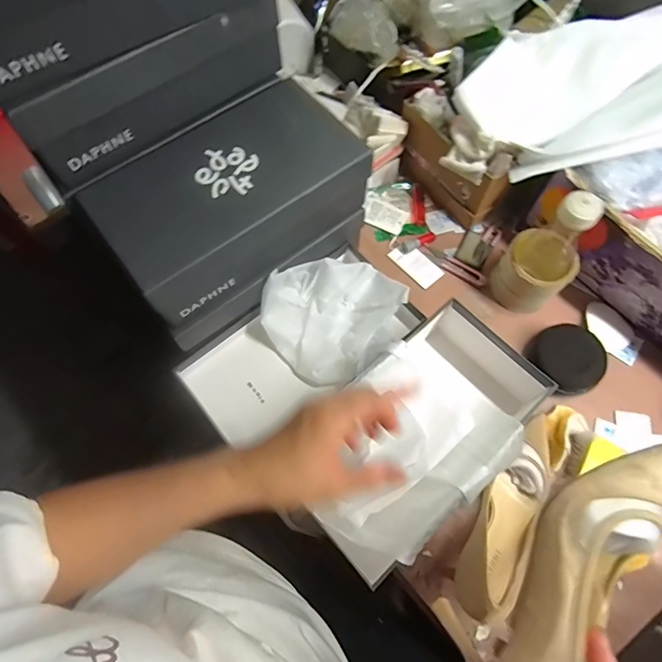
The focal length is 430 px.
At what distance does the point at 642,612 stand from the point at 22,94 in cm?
82.8

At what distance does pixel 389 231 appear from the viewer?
2.154 ft

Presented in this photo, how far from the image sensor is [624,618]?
48.2 centimetres

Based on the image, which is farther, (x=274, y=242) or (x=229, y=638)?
(x=274, y=242)

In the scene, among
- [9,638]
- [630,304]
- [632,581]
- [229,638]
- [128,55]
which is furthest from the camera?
[630,304]

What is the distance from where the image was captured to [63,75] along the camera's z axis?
0.394 m

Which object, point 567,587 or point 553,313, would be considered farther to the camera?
point 553,313

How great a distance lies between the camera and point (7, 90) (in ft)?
1.264

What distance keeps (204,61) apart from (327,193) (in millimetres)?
191

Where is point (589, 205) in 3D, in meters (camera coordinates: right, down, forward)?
(0.275, -0.134, 0.455)

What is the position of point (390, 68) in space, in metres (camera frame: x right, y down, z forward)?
(0.090, -0.400, 0.650)

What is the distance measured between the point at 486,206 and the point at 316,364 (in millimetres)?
336

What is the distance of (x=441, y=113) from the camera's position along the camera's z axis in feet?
2.069

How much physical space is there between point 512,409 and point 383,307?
0.723 ft

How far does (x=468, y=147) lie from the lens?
1.864ft

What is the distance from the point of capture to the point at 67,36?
37.5 cm

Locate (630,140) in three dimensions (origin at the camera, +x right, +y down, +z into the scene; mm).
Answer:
(343, -218, 489)

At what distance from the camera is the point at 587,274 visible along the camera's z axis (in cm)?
59.9

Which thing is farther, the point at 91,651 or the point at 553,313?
the point at 553,313

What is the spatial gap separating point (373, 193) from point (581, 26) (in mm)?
384

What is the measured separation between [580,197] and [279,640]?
0.524 m

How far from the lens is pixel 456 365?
0.599m

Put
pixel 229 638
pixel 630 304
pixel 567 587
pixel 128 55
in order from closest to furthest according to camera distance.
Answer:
pixel 567 587, pixel 229 638, pixel 128 55, pixel 630 304
